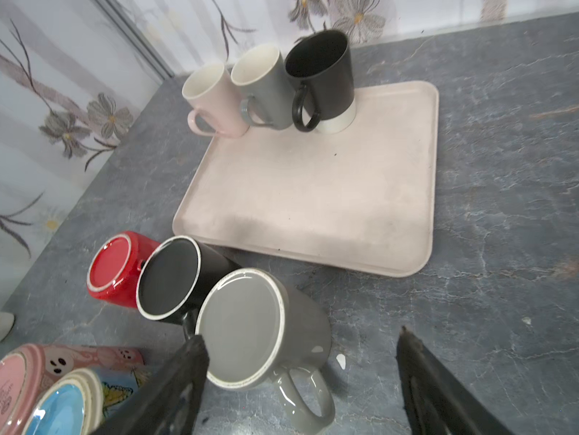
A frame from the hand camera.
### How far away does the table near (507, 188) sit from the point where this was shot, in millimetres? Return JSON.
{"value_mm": 248}

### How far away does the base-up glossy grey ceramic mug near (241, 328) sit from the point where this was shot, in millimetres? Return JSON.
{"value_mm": 180}

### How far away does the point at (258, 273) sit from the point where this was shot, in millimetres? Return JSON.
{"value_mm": 194}

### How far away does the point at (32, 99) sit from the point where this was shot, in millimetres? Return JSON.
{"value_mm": 540}

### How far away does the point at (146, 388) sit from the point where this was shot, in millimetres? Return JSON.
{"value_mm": 70}

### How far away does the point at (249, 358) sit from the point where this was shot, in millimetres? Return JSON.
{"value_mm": 168}

